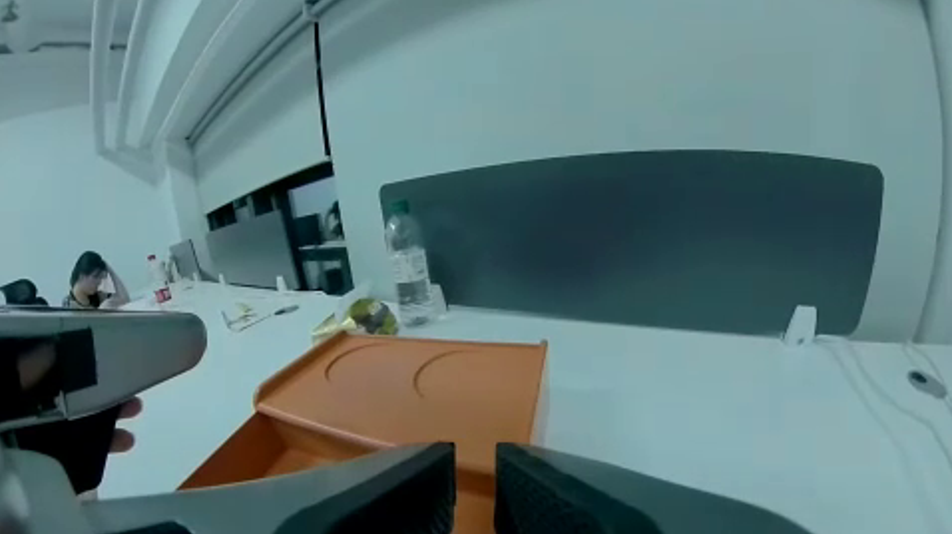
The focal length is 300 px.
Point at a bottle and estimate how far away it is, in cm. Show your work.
Position in the image: (407, 248)
Edge pixels: (397, 201), (419, 323)
Apparent span = √((419 − 397)² + (323 − 201)²) = 124 px
Actual span ≈ 21.3 cm
Distance from the camera = focal length × actual span ÷ apparent span = 300 × 21.3 ÷ 124 = 51.5 cm
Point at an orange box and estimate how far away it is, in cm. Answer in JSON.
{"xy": [353, 397], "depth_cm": 24.4}
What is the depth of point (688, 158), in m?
0.311
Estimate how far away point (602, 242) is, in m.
0.405
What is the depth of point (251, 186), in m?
1.351
